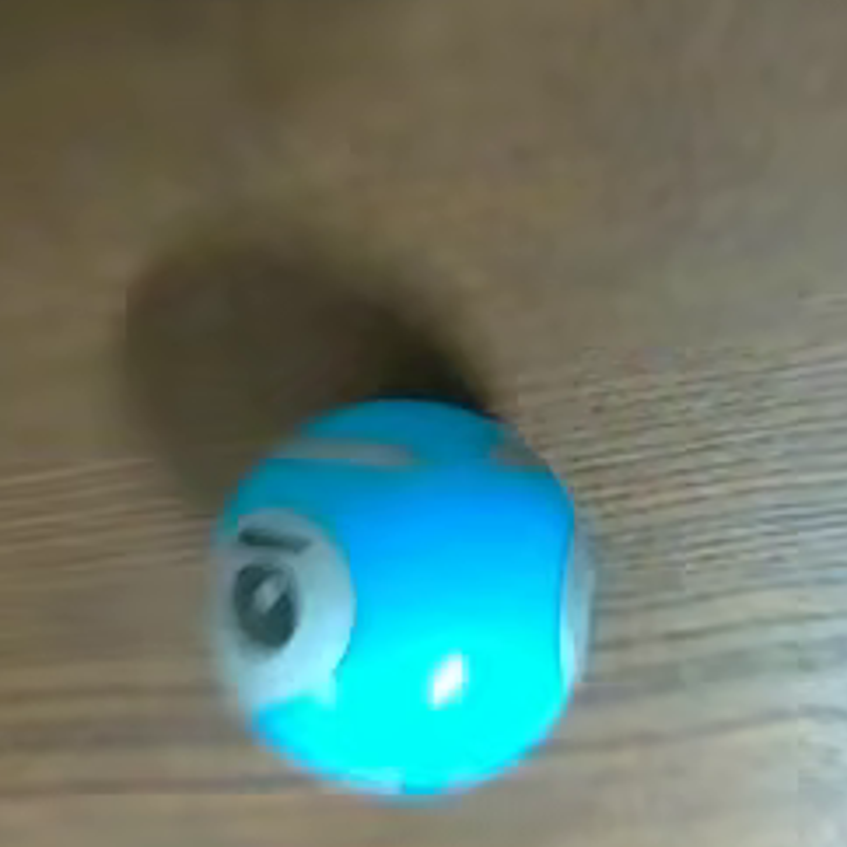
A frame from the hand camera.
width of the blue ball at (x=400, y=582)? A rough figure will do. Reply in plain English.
About 54 millimetres, judging by the image.
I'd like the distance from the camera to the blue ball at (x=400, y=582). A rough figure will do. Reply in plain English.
It's about 152 millimetres away.
